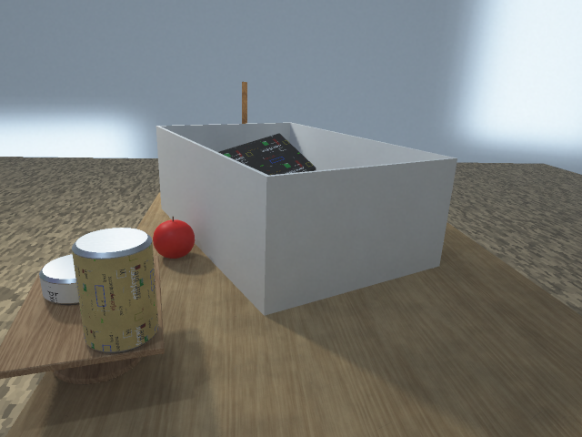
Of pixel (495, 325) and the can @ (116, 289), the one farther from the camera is pixel (495, 325).
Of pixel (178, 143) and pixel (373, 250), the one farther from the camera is pixel (178, 143).
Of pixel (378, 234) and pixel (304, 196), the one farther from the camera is pixel (378, 234).
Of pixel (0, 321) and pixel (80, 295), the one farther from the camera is pixel (0, 321).
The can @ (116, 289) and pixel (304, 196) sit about 12 in from each other.
